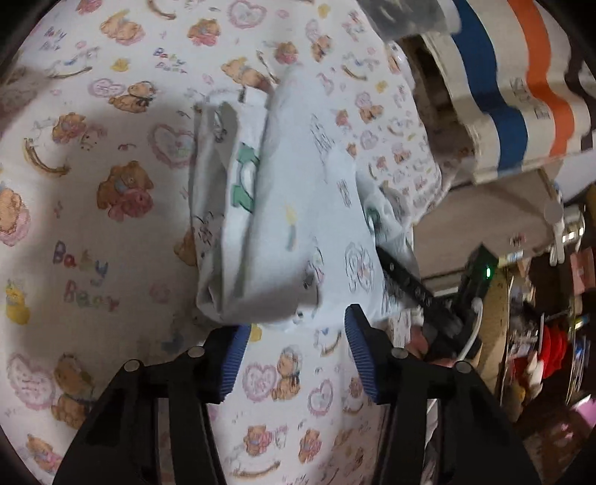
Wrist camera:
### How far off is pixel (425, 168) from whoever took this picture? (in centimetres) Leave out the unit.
41.3

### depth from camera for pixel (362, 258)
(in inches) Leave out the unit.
7.8

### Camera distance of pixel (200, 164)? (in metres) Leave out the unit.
0.111

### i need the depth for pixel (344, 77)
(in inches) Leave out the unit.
8.4

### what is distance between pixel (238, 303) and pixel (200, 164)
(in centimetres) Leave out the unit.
7.8

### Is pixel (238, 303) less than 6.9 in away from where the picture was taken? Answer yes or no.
yes

